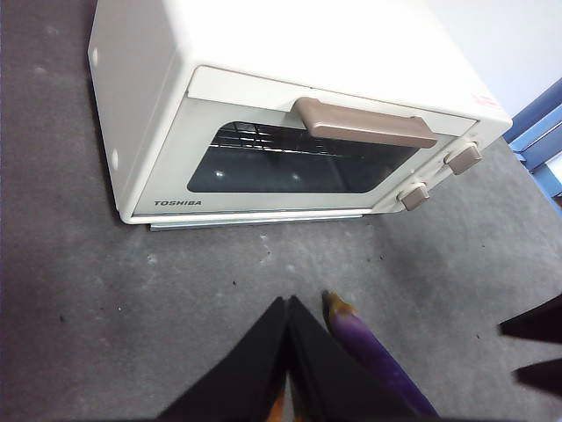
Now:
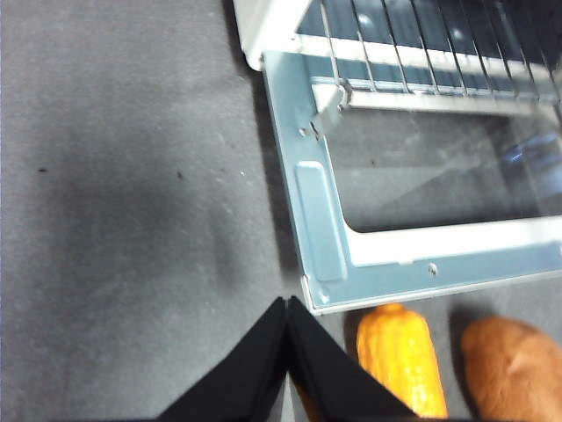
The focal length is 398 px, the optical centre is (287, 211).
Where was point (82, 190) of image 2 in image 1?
out of view
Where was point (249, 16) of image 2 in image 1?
[120, 189]
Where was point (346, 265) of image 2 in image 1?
hidden
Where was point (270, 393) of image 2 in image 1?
on the gripper
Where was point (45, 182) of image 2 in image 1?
out of view
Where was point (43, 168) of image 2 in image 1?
out of view
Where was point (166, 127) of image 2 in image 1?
[50, 278]
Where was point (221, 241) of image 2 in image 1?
[100, 372]
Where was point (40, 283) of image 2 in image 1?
out of view
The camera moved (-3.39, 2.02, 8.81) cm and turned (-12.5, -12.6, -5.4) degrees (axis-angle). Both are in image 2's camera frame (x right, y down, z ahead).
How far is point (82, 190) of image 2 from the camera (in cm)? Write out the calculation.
Same point in image 1: out of view, so can't triangulate
Depth ~ 22.9 cm
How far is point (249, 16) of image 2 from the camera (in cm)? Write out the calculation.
Same point in image 1: (120, 189)
Lens distortion: small
With the camera's turn undone = (120, 189) rotated by (12.5, 12.6, 5.4) degrees = (218, 92)
Shift in y = 92 - 16 = 76 px
Pixels from centre = 92 - 211 = -119 px
Depth = (focal length * move down - pixels from centre * move ahead) / shift = (398 * 2.02 - (-119) * 8.81) / 76 = (803.96 - (-1048.39)) / 76 = 1852.35 / 76 = 24.4 cm
